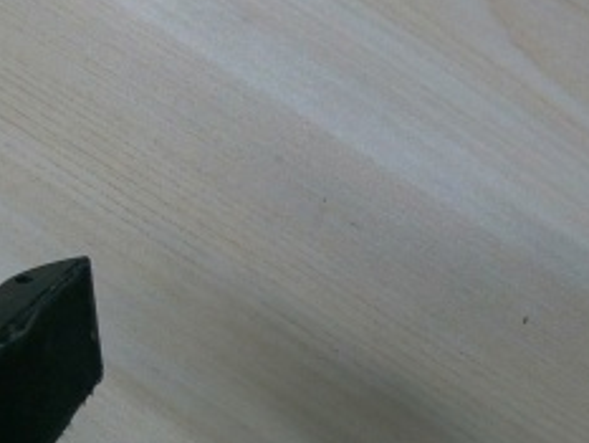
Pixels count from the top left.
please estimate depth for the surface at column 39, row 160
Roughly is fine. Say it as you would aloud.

one hundred forty-eight millimetres

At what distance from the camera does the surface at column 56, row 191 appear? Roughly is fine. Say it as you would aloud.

one hundred forty-six millimetres

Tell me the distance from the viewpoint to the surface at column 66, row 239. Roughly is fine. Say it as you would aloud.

one hundred forty-three millimetres

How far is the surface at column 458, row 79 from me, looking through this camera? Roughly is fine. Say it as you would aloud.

one hundred fifty-six millimetres

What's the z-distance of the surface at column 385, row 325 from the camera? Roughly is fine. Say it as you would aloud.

one hundred forty millimetres

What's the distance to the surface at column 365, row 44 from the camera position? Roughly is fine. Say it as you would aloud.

one hundred fifty-eight millimetres

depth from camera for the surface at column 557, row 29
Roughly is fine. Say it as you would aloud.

one hundred sixty-one millimetres

